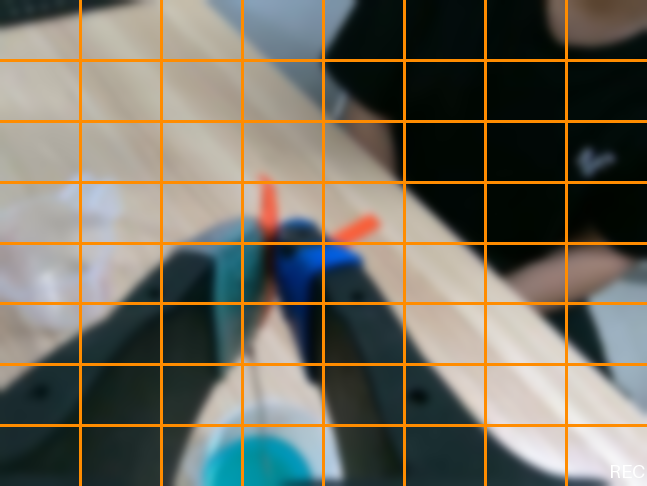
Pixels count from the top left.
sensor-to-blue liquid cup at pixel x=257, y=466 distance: 37 cm
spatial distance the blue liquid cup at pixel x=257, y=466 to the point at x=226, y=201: 28 cm
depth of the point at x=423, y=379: 7 cm
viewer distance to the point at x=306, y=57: 98 cm
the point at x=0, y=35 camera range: 63 cm
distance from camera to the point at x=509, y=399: 47 cm
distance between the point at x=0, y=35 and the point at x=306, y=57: 53 cm
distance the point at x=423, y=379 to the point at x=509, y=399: 45 cm
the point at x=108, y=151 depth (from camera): 55 cm
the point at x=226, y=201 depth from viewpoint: 54 cm
